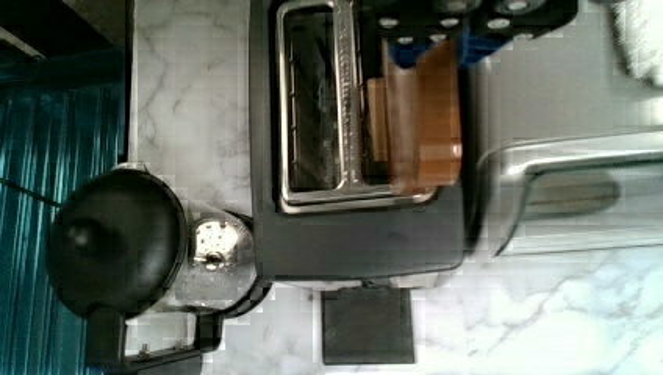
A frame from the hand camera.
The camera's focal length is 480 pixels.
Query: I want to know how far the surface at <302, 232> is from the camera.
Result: 29.9cm.
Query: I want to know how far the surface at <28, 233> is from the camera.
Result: 56.9cm.
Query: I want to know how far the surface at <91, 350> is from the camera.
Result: 30.0cm.
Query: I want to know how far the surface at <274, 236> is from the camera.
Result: 30.2cm.
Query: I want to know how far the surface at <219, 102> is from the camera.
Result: 54.5cm.
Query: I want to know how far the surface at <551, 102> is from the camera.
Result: 26.0cm.
